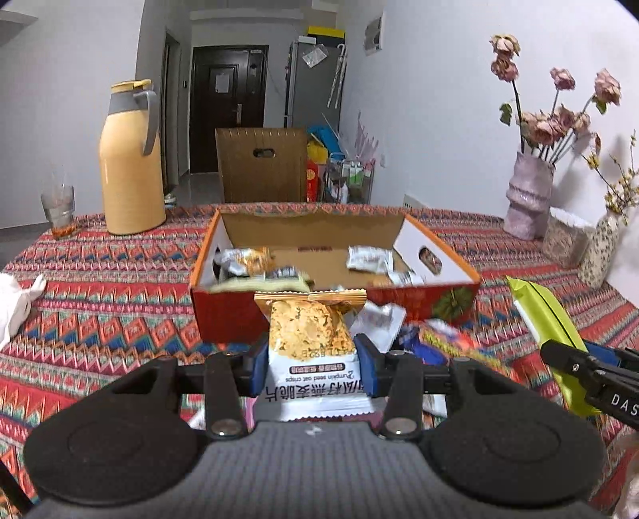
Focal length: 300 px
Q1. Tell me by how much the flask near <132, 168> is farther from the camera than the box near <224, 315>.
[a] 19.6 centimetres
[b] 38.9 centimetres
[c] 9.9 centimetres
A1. [a] 19.6 centimetres

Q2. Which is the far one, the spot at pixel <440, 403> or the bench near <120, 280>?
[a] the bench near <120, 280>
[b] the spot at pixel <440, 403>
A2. [a] the bench near <120, 280>

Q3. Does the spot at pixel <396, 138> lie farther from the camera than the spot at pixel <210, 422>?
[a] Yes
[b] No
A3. [a] Yes

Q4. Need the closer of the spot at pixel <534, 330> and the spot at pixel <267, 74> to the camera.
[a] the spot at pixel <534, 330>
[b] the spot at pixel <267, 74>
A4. [a] the spot at pixel <534, 330>

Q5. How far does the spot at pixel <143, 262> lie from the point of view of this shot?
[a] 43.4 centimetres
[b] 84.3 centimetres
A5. [a] 43.4 centimetres

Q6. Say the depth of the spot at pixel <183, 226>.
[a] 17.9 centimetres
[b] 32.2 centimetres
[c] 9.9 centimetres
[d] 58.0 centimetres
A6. [d] 58.0 centimetres

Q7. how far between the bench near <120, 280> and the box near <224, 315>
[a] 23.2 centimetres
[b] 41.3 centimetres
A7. [a] 23.2 centimetres

